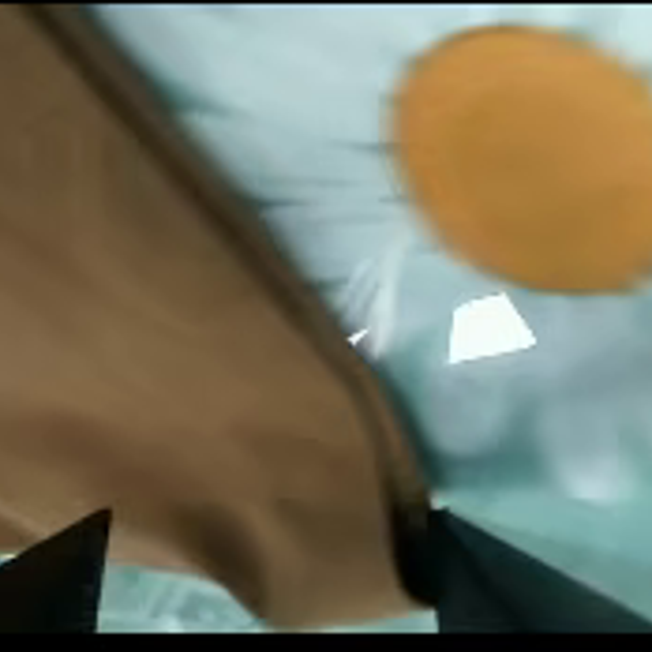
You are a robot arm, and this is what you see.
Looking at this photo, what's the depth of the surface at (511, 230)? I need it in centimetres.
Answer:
about 14.4 cm
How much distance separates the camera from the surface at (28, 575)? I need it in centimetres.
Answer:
about 14.9 cm
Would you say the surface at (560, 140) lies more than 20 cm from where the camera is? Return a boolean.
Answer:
false
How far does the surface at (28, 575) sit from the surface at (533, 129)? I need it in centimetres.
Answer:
about 11.3 cm
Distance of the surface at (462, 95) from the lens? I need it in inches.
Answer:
about 5.2 in
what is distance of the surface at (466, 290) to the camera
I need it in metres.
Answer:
about 0.157 m
